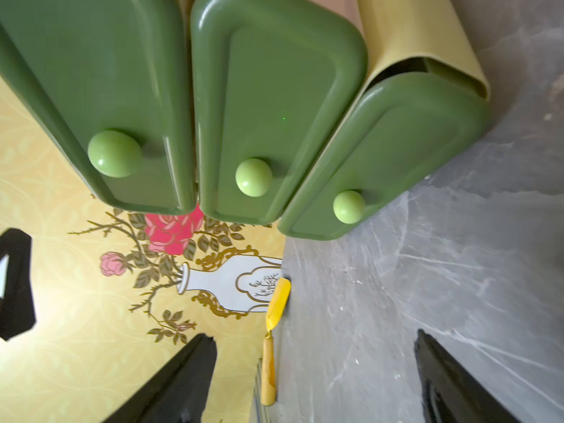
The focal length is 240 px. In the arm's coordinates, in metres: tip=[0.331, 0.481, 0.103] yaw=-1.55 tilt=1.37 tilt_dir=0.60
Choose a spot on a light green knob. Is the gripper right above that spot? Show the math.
Light green knob: pixel (349, 203)
Where the gripper would land: (479, 349)
Offset right in the picture ≈ -0.028 m
Offset up in the picture ≈ 0.083 m
Picture right, in the arm's axes = (cos(yaw), sin(yaw)) = (cos(-1.55), sin(-1.55)) = (0.021, -1.000)
Picture up, in the arm's axes = (-sin(yaw), cos(yaw)) = (1.000, 0.021)
Move = offset right × picture right + offset up × picture up = -0.028 × (0.021, -1.000) + 0.083 × (1.000, 0.021) = (0.082, 0.030) m
Goal = tip + move = (0.331, 0.481) + (0.082, 0.030) = (0.413, 0.511) m
Length of the move = √(0.082² + 0.030²) = 0.087 m
Lined up (within 0.02 m)? 0.087 ≥ 0.02, so no
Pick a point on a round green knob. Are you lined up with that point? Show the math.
Round green knob: pixel (116, 155)
Where the gripper would land: (479, 349)
Offset right in the picture ≈ -0.033 m
Offset up in the picture ≈ 0.084 m
Picture right, in the arm's axes = (cos(yaw), sin(yaw)) = (cos(-1.55), sin(-1.55)) = (0.021, -1.000)
Picture up, in the arm's axes = (-sin(yaw), cos(yaw)) = (1.000, 0.021)
Move = offset right × picture right + offset up × picture up = -0.033 × (0.021, -1.000) + 0.084 × (1.000, 0.021) = (0.083, 0.035) m
Goal = tip + move = (0.331, 0.481) + (0.083, 0.035) = (0.414, 0.516) m
Length of the move = √(0.083² + 0.035²) = 0.090 m
Lined up (within 0.02 m)? 0.090 ≥ 0.02, so no
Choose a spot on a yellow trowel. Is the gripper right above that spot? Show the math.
Yellow trowel: pixel (277, 304)
Where the gripper would land: (479, 349)
Offset right in the picture ≈ -0.343 m
Offset up in the picture ≈ 0.064 m
Picture right, in the arm's axes = (cos(yaw), sin(yaw)) = (cos(-1.55), sin(-1.55)) = (0.021, -1.000)
Picture up, in the arm's axes = (-sin(yaw), cos(yaw)) = (1.000, 0.021)
Move = offset right × picture right + offset up × picture up = -0.343 × (0.021, -1.000) + 0.064 × (1.000, 0.021) = (0.057, 0.344) m
Goal = tip + move = (0.331, 0.481) + (0.057, 0.344) = (0.388, 0.825) m
Length of the move = √(0.057² + 0.344²) = 0.349 m
Lined up (within 0.02 m)? 0.349 ≥ 0.02, so no
